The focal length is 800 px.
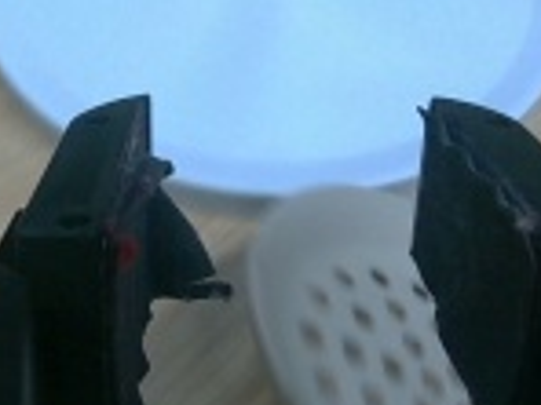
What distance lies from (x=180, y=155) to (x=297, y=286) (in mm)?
71

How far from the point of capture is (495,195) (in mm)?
84

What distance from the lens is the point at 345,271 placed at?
0.180m

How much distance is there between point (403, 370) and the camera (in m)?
0.167

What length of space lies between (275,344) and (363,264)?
0.029 meters

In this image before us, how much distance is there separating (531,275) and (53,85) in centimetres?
19.3

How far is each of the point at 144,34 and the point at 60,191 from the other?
18.3 centimetres

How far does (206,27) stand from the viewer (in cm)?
26.0

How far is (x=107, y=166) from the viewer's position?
3.46 inches

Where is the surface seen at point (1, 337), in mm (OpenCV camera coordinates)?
(-23, 11, 66)

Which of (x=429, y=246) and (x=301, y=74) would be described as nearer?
(x=429, y=246)

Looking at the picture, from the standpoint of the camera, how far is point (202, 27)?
0.260 meters

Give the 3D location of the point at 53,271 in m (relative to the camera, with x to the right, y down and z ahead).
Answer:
(-0.021, 0.007, 0.075)

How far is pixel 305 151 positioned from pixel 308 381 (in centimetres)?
8.8

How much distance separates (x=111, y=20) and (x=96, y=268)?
0.650 feet

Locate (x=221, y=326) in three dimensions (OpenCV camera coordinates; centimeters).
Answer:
(-1.4, 3.3, 21.6)

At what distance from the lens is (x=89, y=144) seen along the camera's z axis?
0.307ft

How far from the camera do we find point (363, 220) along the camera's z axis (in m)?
0.191

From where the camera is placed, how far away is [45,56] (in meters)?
0.247
